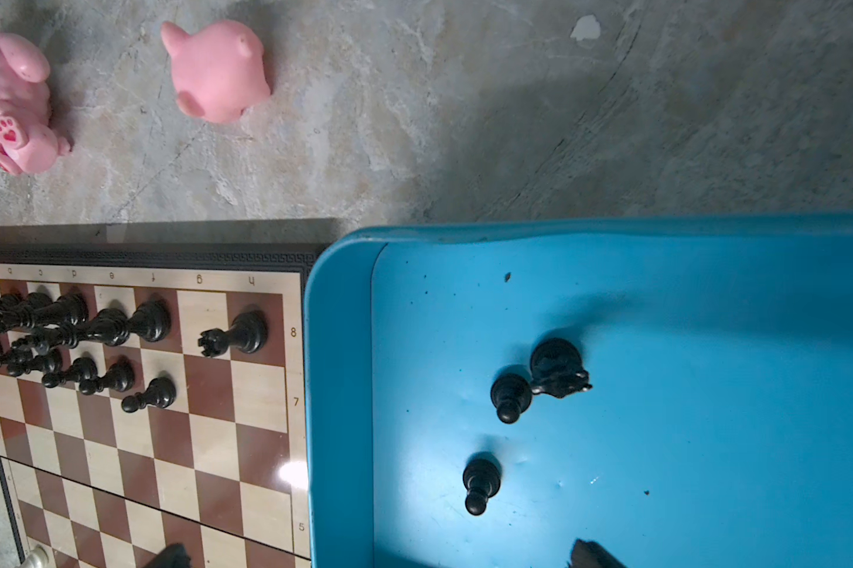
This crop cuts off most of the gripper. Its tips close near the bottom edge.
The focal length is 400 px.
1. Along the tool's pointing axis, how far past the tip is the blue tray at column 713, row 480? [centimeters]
4.1 centimeters.
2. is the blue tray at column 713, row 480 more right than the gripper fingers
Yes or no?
Yes.
